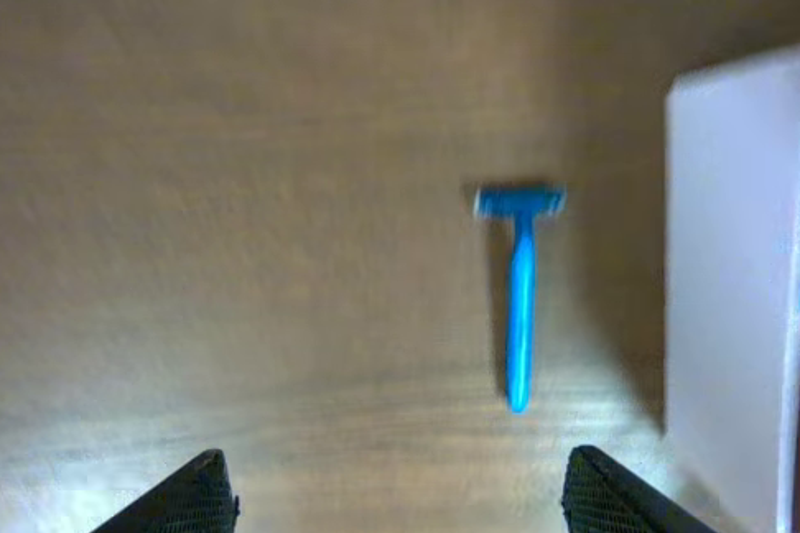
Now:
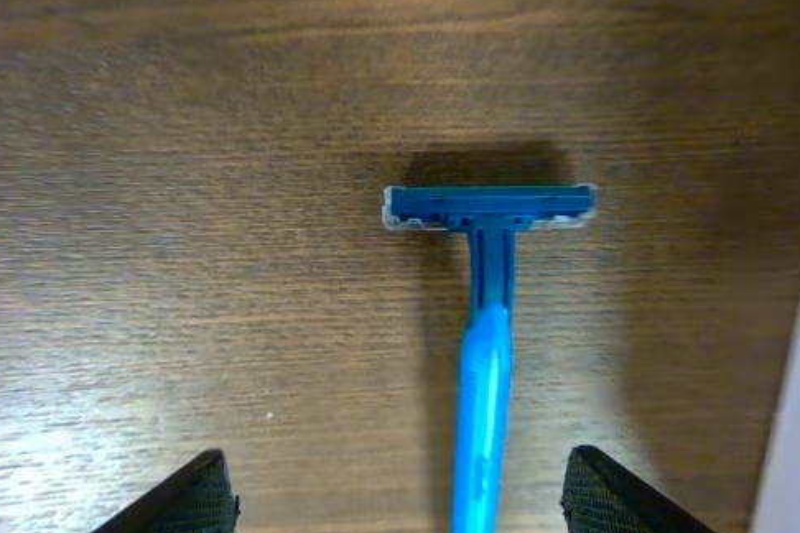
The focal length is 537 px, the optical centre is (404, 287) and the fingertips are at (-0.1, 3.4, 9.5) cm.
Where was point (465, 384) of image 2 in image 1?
[513, 282]
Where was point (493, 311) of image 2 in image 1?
[525, 243]
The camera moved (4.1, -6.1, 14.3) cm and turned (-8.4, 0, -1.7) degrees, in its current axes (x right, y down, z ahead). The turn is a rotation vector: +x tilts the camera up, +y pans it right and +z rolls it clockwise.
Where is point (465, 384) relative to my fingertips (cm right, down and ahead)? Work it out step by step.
Same point in image 1: (513, 282)
Lens distortion: small
Without the rotation = (513, 282) rotated by (8.4, 0, 1.7) degrees = (516, 206)
Shift in y = 206 - 384 = -178 px
Pixels from centre = 206 - 287 = -81 px
Depth = (focal length × move down - pixels from centre × move ahead) / shift = (537 × (-6.1) - (-81) × 14.3) / (-178) = (-3275.7 - (-1158.3)) / (-178) = -2117.4 / (-178) = 11.9 cm
Right of the camera = (x - centre x) × depth / focal length = (465 - 404) × 11.9 / 537 = 1.4 cm
Down from the camera = (y - centre y) × depth / focal length = (384 - 287) × 11.9 / 537 = 2.1 cm
From the fingertips = (right, down, depth) - fingertips = (1.4, 2.1, 11.9) - (-0.1, 3.4, 9.5) = (1.5, -1.3, 2.4) cm
Between the fingers? no
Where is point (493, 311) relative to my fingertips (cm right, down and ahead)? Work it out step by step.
Same point in image 1: (525, 243)
Lens distortion: small
Without the rotation = (525, 243) rotated by (8.4, 0, 1.7) degrees = (530, 166)
Shift in y = 166 - 311 = -145 px
Pixels from centre = 166 - 287 = -121 px
Depth = (focal length × move down - pixels from centre × move ahead) / shift = (537 × (-6.1) - (-121) × 14.3) / (-145) = (-3275.7 - (-1730.3)) / (-145) = -1545.4 / (-145) = 10.7 cm
Right of the camera = (x - centre x) × depth / focal length = (493 - 404) × 10.7 / 537 = 1.8 cm
Down from the camera = (y - centre y) × depth / focal length = (311 - 287) × 10.7 / 537 = 0.5 cm
From the fingertips = (right, down, depth) - fingertips = (1.8, 0.5, 10.7) - (-0.1, 3.4, 9.5) = (1.9, -2.9, 1.2) cm
Between the fingers? no
